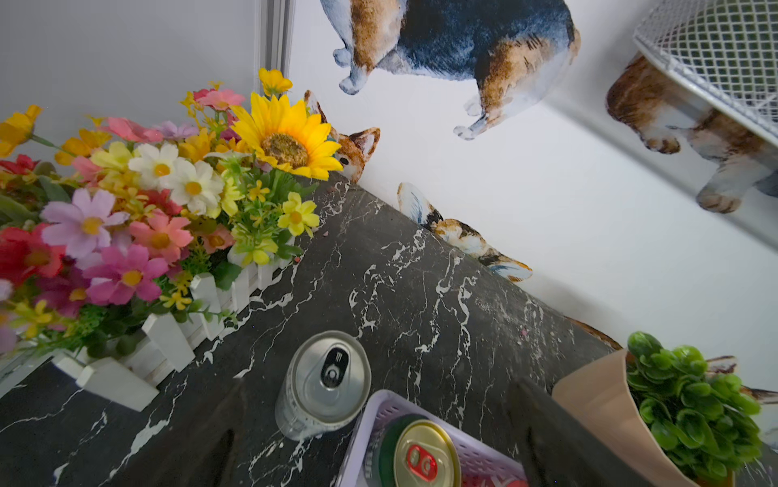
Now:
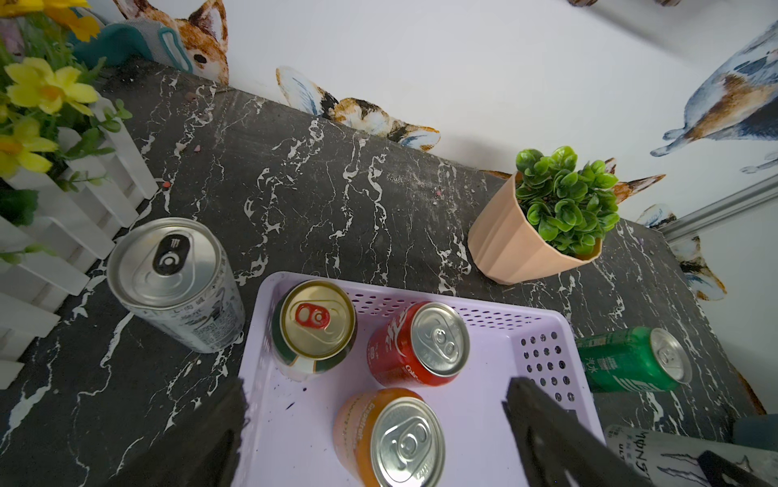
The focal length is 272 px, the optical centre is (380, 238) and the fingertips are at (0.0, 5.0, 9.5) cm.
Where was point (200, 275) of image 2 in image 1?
[350, 394]
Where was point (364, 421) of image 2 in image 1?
out of view
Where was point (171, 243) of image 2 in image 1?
[336, 356]
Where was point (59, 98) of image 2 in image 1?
[301, 222]
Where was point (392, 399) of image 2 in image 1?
out of view
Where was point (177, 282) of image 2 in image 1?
[334, 397]
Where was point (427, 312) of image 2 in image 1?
out of view
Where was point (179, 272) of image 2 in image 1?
[337, 387]
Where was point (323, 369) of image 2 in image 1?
out of view
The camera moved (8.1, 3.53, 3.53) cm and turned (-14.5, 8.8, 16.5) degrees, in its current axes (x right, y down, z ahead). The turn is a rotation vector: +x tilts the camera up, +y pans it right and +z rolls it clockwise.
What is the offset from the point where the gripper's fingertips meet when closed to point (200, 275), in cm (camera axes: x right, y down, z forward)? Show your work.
Same point in image 1: (350, 394)
Lens distortion: small
With the camera's turn undone = (350, 394) rotated by (14.5, -8.8, -16.5) degrees = (345, 322)
Disparity in x = 345 − 200 = 145 px
Pixels from centre = 345 − 380 = -35 px
Depth = (focal length × move right − pixels from centre × move ahead) / disparity = (272 × 8.1 − (-35) × 3.53) / 145 = (2203.2 − (-123.55)) / 145 = 2326.75 / 145 = 16.0 cm
Right of the camera = (x − centre x) × depth / focal length = (200 − 380) × 16.0 / 272 = -10.6 cm
Down from the camera = (y − centre y) × depth / focal length = (275 − 238) × 16.0 / 272 = 2.2 cm
Offset = (right, down, depth) − fingertips = (-10.6, 2.2, 16.0) − (0.0, 5.0, 9.5) = (-10.6, -2.8, 6.5) cm
Between the fingers? no
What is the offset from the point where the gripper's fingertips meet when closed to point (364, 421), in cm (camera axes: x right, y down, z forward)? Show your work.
Same point in image 1: out of view, so can't triangulate
Depth by eye ≈ 19.0 cm
Right of the camera ≈ -1.2 cm
Down from the camera ≈ 12.0 cm
Offset = (right, down, depth) − fingertips = (-1.2, 12.0, 19.0) − (0.0, 5.0, 9.5) = (-1.2, 7.0, 9.5) cm
Between the fingers? no
